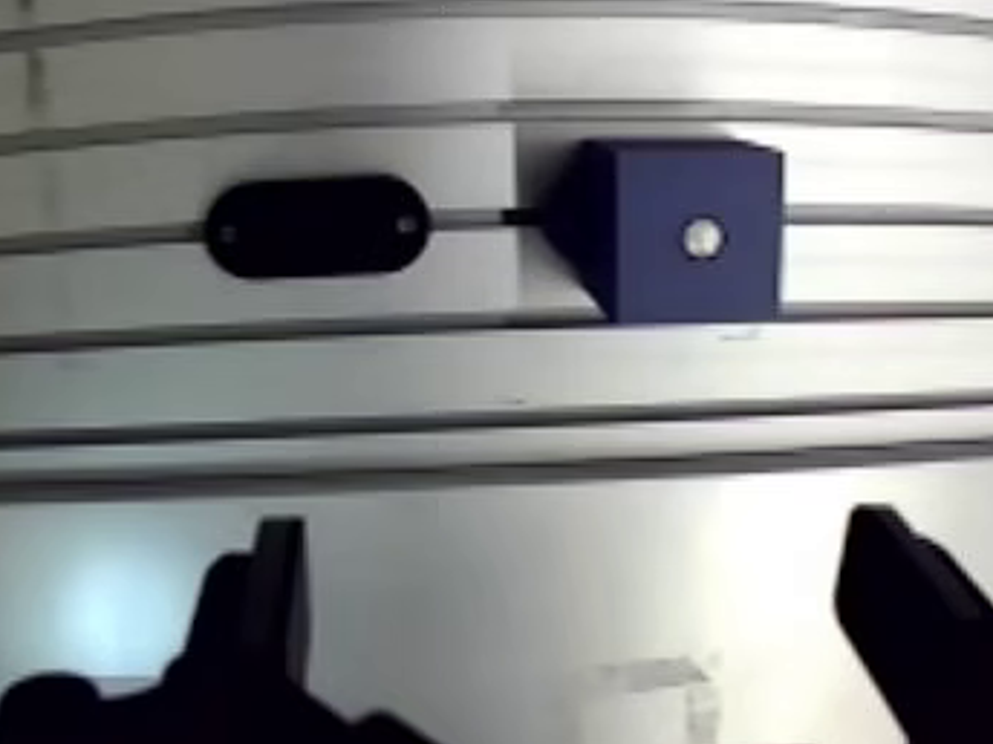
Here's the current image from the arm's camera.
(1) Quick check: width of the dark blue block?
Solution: 76 millimeters
